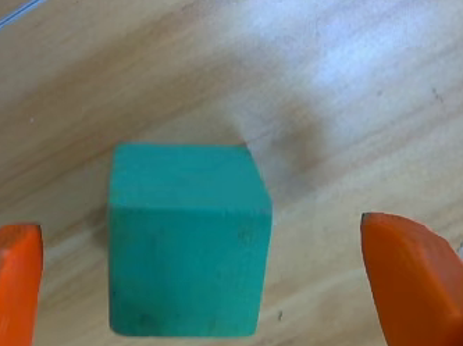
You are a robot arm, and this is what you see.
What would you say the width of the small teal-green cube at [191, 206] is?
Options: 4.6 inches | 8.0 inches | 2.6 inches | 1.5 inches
1.5 inches
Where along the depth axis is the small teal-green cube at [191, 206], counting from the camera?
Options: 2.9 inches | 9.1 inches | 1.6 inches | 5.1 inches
5.1 inches
